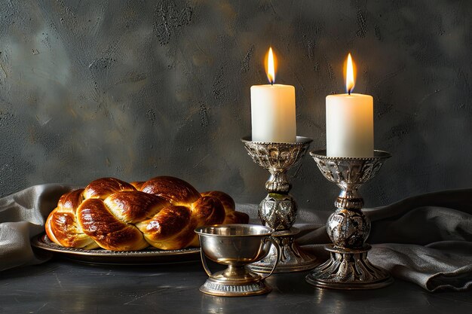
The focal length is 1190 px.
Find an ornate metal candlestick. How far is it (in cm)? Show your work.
Position in the image: (348, 226)
Opposite edges: (348, 288), (350, 158)
Span in pixels = √((350 − 348)² + (288 − 158)²) = 130 px
Real span ≈ 17.7 cm
Distance = focal length × real span ÷ span in pixels = 1190 × 17.7 ÷ 130 = 162.0 cm
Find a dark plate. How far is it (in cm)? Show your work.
Position in the image: (118, 255)
Opposite edges: (31, 243), (198, 258)
Span in pixels = √((198 − 31)² + (258 − 243)²) = 168 px
Real span ≈ 24.6 cm
Distance = focal length × real span ÷ span in pixels = 1190 × 24.6 ÷ 168 = 174.2 cm
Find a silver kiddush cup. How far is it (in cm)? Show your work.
Position in the image: (235, 258)
Opposite edges: (234, 224), (235, 296)
Span in pixels = √((235 − 234)² + (296 − 224)²) = 72 px
Real span ≈ 9.7 cm
Distance = focal length × real span ÷ span in pixels = 1190 × 9.7 ÷ 72 = 160.3 cm
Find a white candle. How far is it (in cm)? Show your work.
Position in the image: (350, 122)
Opposite edges: (349, 54), (350, 156)
Span in pixels = √((350 − 349)² + (156 − 54)²) = 102 px
Real span ≈ 13.6 cm
Distance = focal length × real span ÷ span in pixels = 1190 × 13.6 ÷ 102 = 158.7 cm
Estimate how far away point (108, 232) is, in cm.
170.5
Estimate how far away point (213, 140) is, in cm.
207.2
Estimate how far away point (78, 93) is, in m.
2.093
